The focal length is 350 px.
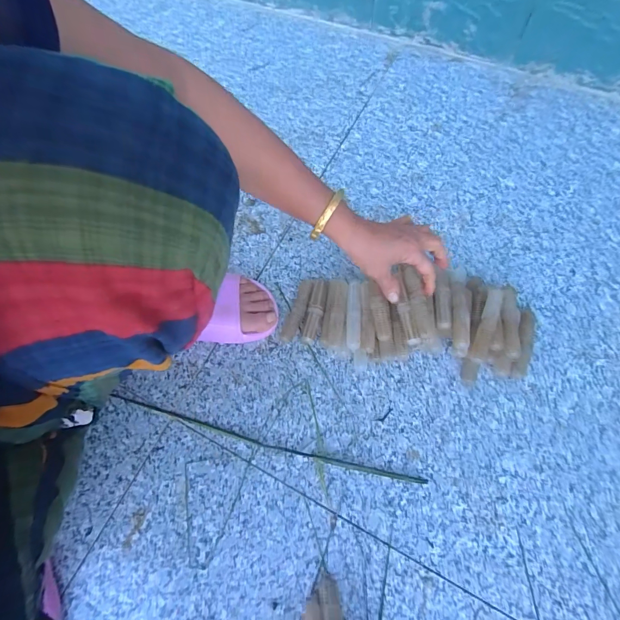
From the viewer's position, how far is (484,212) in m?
0.540

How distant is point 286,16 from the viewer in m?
0.743

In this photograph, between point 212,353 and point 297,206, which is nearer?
point 297,206

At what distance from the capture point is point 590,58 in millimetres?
594

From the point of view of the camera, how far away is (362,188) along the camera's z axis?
0.569 meters

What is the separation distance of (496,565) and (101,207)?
489 millimetres

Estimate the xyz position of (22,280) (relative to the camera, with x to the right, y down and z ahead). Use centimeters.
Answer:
(-10.3, -1.1, 12.4)

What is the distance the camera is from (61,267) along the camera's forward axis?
0.118 meters

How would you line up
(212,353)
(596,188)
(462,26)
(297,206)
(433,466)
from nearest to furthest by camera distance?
(297,206) < (433,466) < (212,353) < (596,188) < (462,26)

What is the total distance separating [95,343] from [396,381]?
37.0 cm

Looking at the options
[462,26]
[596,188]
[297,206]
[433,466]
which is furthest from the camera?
[462,26]

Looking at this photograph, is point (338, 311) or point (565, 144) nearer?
point (338, 311)

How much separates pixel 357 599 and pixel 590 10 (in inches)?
35.17

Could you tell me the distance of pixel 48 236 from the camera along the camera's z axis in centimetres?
11.1

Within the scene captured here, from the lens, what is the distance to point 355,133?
61.4 cm

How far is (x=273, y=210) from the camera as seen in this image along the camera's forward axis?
21.99 inches

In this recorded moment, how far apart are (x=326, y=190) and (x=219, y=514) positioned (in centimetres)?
38.6

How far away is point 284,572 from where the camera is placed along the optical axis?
384 mm

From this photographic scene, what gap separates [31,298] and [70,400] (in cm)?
23.9

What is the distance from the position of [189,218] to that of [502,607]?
48.2 centimetres

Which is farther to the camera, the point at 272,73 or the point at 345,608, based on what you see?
the point at 272,73

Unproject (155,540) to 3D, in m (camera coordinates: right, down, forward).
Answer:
(-0.179, 0.267, 0.401)

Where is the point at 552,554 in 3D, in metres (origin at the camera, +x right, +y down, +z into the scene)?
(0.265, 0.266, 0.378)
